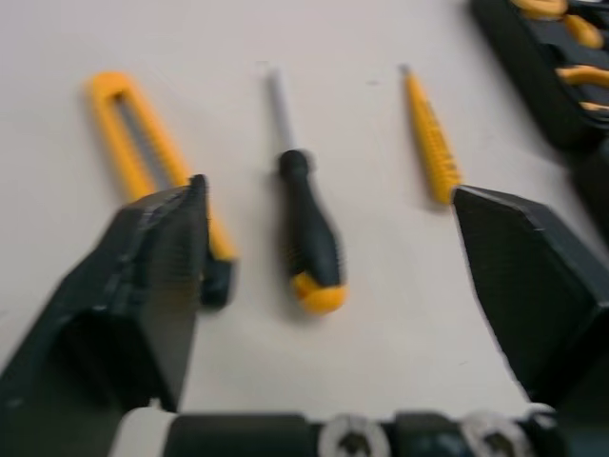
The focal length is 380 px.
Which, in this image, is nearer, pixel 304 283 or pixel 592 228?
pixel 304 283

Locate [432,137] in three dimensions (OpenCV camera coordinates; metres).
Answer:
(0.085, -0.059, 0.246)

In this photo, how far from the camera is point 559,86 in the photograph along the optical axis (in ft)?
0.901

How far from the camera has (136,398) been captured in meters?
0.064

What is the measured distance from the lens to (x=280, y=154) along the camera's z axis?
21.1 centimetres

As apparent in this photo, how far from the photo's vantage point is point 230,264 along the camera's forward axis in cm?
16.6

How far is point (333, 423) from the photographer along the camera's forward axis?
5.9 cm

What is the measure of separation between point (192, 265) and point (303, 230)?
0.318ft

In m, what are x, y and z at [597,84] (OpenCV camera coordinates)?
(0.235, -0.114, 0.293)

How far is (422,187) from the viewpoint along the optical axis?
0.227 metres

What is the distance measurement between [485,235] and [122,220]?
7.6 cm

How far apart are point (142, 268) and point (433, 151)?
0.216 metres

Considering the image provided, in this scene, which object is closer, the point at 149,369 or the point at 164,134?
the point at 149,369

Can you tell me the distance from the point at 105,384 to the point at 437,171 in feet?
0.700

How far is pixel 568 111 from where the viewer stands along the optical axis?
266mm

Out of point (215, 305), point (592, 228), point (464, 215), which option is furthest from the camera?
point (592, 228)

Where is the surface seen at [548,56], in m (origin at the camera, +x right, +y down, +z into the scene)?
(0.193, -0.135, 0.290)

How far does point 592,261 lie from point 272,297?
0.128 metres

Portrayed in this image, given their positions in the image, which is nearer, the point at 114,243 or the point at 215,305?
the point at 114,243

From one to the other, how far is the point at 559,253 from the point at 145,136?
0.620 ft

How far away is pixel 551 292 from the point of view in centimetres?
6.2

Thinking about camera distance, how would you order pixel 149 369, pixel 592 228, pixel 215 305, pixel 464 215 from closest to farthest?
pixel 149 369 → pixel 464 215 → pixel 215 305 → pixel 592 228

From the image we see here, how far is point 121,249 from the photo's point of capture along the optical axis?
6.1 cm
